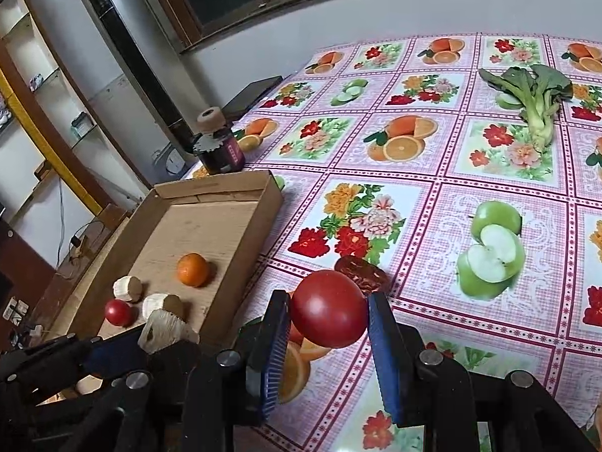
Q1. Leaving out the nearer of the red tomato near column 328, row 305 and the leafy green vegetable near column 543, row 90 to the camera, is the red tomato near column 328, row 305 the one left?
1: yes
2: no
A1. 2: no

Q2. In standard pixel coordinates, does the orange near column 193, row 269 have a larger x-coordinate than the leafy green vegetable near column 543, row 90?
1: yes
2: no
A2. 2: no

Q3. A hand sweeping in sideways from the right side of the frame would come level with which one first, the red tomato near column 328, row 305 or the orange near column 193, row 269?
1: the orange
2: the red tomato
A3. 2: the red tomato

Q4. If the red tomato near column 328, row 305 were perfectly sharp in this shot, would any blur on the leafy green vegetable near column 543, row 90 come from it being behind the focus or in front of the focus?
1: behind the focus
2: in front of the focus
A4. 1: behind the focus

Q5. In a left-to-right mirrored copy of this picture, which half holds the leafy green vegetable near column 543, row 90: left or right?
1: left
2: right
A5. 1: left

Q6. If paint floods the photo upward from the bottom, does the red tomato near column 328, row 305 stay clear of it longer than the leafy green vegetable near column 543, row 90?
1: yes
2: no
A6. 2: no

